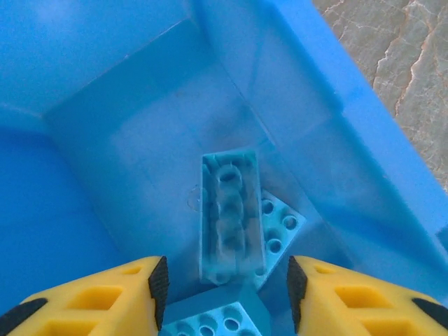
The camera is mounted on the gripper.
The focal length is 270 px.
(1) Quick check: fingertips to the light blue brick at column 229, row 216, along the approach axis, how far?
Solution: 5.6 centimetres
